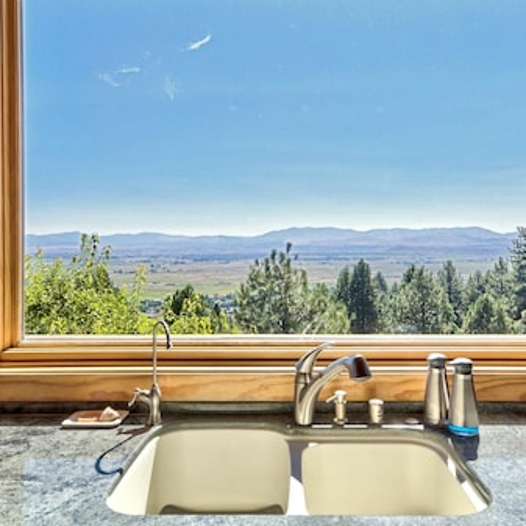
Now find how far the soap dispenser at column 462, row 400 is from the window pane at column 298, row 152.
a) 0.85 m b) 1.41 m
a
What depth does the camera see point column 100, row 298 at?
a) 4.79 m b) 2.19 m
b
Depth of the soap dispenser at column 462, row 400 from the viewer?
a) 1.82 m b) 6.39 m c) 3.41 m d) 0.97 m
a
What distance is there between point column 100, row 298 and point column 292, row 177?
a) 0.68 m b) 1.40 m
a
